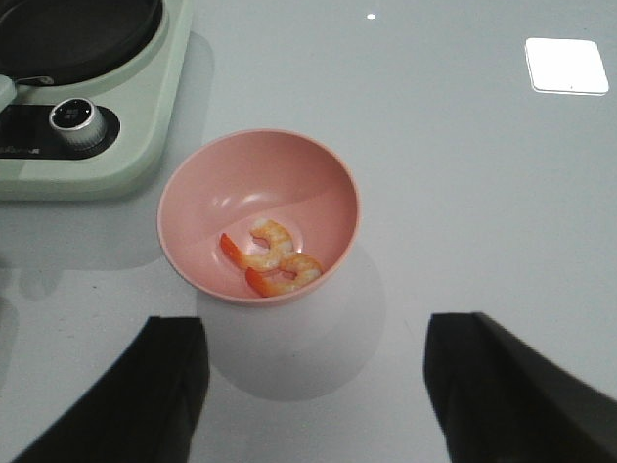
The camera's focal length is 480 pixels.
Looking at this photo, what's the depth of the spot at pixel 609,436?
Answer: I'd estimate 7.0 cm.
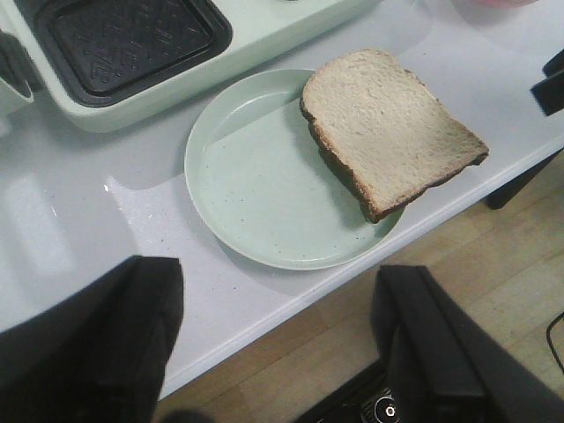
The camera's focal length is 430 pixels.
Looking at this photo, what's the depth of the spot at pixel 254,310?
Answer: I'd estimate 31.7 cm.
